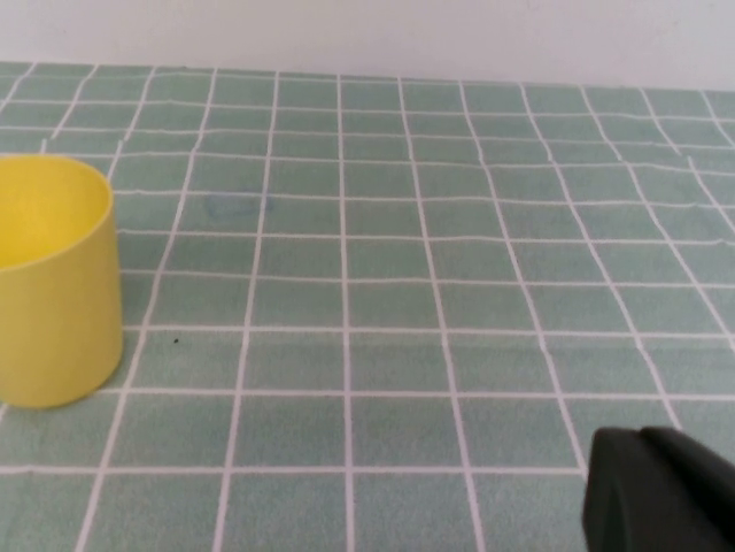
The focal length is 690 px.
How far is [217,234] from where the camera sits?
40.4cm

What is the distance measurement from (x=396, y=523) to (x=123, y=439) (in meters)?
0.118

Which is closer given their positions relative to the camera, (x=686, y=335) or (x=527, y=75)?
(x=686, y=335)

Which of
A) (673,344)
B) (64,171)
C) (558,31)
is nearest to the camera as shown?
(64,171)

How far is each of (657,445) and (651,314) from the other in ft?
0.963

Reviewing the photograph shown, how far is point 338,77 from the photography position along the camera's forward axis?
57.3cm

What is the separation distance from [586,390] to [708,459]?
9.39 inches

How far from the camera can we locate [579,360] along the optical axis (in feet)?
1.127

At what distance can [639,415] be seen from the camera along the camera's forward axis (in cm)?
31.9

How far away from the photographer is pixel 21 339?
26.3 cm

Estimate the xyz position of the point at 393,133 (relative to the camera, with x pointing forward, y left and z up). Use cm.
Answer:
(51.0, -2.6, 11.1)

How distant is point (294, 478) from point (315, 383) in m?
0.052

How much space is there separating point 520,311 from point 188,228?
19.5 cm

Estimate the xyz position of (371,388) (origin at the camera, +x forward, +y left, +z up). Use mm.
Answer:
(320, -6, -48)

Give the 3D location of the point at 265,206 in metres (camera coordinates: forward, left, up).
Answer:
(0.429, 0.057, 0.048)

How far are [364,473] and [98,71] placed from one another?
1.376 ft

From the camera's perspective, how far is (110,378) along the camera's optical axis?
0.314 m

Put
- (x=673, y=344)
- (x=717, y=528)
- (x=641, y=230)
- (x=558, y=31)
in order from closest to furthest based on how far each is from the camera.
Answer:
(x=717, y=528) < (x=673, y=344) < (x=641, y=230) < (x=558, y=31)

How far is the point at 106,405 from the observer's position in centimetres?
30.2

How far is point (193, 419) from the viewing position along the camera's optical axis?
0.984 ft

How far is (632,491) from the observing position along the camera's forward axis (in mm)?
90

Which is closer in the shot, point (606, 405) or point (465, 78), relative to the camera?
point (606, 405)

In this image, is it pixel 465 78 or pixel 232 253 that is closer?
pixel 232 253
